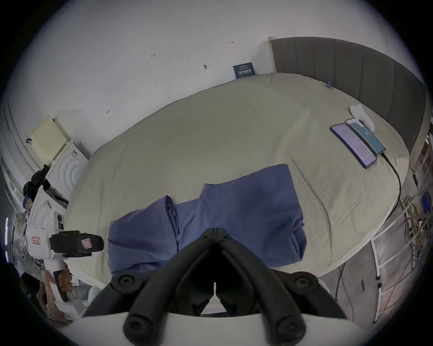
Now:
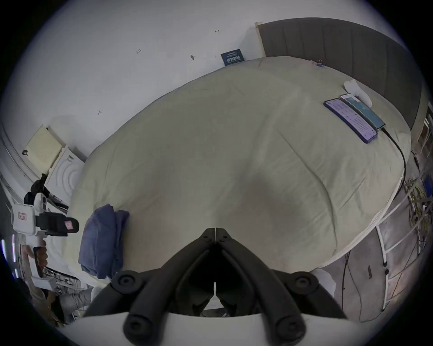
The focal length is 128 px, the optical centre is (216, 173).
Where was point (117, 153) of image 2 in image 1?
[125, 156]
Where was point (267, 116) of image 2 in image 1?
[278, 138]
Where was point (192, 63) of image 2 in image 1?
[204, 73]
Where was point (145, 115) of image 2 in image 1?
[155, 120]
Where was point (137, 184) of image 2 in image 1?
[149, 191]
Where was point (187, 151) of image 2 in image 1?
[202, 165]
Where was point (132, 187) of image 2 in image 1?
[143, 193]
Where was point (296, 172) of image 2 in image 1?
[302, 194]
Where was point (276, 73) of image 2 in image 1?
[287, 93]
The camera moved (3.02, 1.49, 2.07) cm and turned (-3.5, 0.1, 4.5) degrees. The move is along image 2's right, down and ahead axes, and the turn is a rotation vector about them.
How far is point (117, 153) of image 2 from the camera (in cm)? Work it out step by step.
In image 1: (125, 156)
Lens distortion: too large to triangulate
Estimated depth ≈ 49.4 cm
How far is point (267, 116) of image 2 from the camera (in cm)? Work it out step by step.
In image 1: (278, 138)
Lens distortion: too large to triangulate
Estimated depth ≈ 26.7 cm
